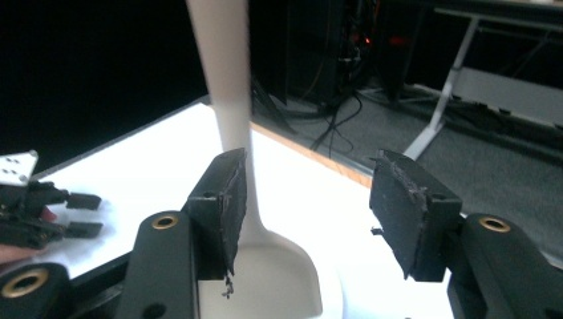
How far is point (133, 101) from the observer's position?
1.610 m

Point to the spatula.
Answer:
[229,85]

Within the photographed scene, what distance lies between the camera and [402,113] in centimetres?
182.7

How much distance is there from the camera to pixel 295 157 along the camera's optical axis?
0.542m

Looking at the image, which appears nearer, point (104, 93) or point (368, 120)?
point (104, 93)

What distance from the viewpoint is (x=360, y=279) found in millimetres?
362

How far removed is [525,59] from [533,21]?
91.3 cm

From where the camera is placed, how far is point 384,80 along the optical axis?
6.566ft

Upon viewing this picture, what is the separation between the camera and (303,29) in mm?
1710

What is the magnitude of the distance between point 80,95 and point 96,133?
0.224 metres

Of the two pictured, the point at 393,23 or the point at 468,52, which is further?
the point at 393,23

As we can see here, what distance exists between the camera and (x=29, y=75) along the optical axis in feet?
3.985

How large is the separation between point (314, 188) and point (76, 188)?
0.401 metres

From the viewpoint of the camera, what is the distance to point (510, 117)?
1.731 metres

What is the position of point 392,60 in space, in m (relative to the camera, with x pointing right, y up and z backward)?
(0.746, 0.664, -1.910)

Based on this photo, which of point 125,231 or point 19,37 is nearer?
point 125,231

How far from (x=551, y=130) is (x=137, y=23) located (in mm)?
2341

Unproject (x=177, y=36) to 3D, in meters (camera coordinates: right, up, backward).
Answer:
(-0.588, 0.707, -1.638)
